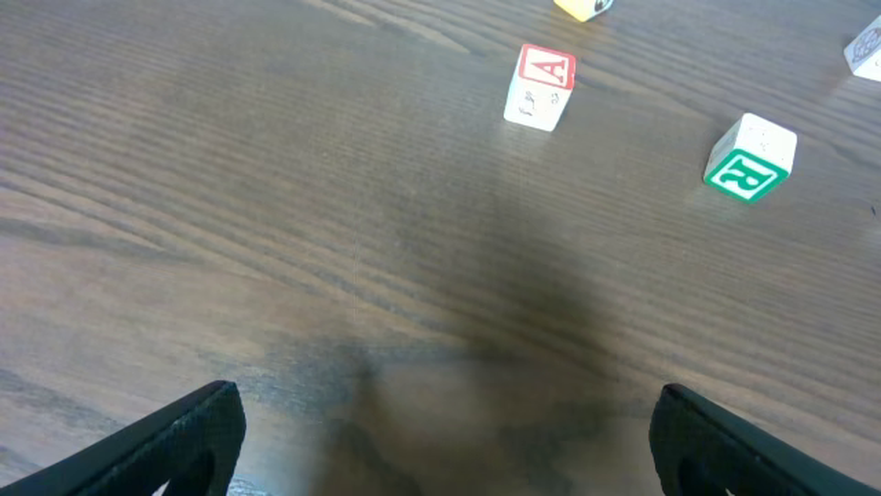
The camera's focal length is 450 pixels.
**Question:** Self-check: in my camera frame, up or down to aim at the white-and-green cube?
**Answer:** up

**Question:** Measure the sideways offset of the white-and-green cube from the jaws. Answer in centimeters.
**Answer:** right 15.9

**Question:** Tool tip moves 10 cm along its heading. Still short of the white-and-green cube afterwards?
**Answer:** Yes

